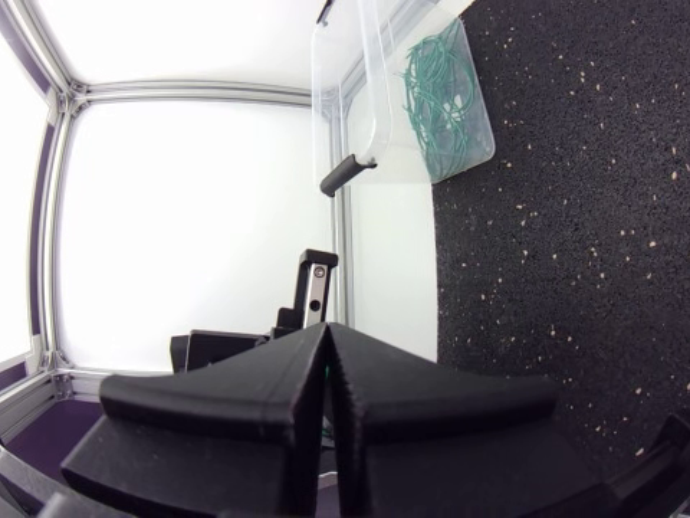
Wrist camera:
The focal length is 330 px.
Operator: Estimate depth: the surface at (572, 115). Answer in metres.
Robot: 0.237 metres
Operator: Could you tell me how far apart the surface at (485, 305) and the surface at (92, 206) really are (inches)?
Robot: 32.9 inches
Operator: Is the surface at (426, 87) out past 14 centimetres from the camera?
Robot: yes
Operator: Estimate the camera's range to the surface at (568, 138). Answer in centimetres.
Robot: 24.8 centimetres
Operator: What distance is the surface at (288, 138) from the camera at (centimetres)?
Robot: 80.1 centimetres
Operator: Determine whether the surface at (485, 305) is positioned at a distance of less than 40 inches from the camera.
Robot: yes
